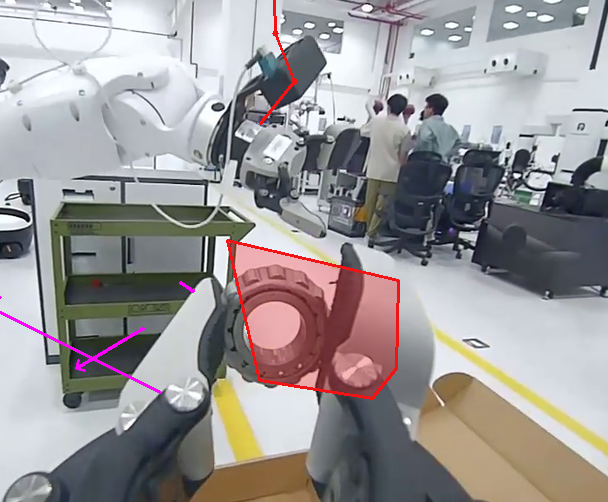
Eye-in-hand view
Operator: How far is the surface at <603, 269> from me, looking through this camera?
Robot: 3.21 meters
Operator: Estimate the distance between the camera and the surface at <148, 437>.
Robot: 0.07 meters
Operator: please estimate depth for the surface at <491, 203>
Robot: 3.54 meters
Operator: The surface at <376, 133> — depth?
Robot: 3.97 meters
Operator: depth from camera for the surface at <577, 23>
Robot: 5.28 meters
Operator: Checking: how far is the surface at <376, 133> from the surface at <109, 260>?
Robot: 2.95 meters
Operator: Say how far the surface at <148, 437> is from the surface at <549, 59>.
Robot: 6.76 meters
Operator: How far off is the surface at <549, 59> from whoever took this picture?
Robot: 5.55 meters
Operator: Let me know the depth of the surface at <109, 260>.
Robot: 1.67 meters
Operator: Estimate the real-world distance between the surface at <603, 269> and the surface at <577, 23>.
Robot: 3.72 meters
